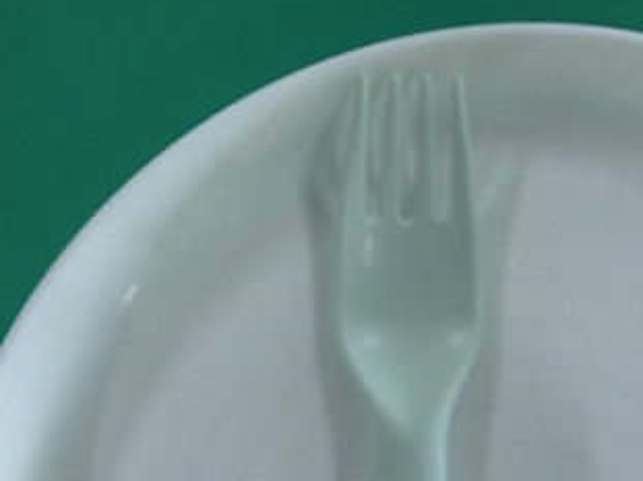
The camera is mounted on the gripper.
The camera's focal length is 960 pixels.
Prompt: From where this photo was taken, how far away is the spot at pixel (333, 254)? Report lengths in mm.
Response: 162

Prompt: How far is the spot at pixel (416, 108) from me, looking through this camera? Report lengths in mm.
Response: 158

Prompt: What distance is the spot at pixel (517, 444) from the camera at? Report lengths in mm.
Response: 161

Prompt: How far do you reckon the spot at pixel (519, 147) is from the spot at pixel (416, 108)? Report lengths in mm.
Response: 20

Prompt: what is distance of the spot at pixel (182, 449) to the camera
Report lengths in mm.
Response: 163

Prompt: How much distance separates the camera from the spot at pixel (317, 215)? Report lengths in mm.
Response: 162

